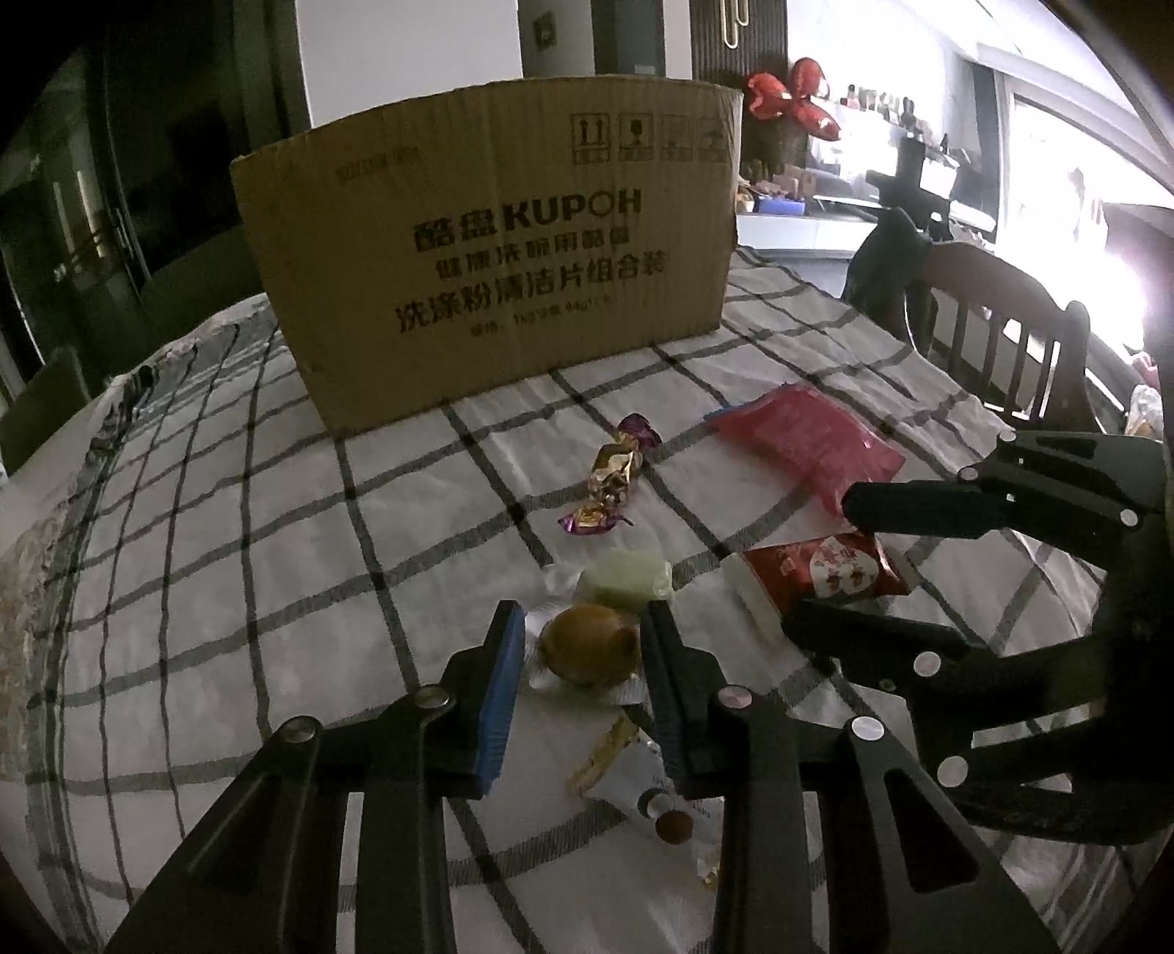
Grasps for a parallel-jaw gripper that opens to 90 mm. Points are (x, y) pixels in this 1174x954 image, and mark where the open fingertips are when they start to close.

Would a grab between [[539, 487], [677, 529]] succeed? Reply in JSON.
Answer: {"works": true}

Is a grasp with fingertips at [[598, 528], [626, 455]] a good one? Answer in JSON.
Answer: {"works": false, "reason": "too_narrow"}

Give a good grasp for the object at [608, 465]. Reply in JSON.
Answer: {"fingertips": [[569, 474], [660, 505]]}

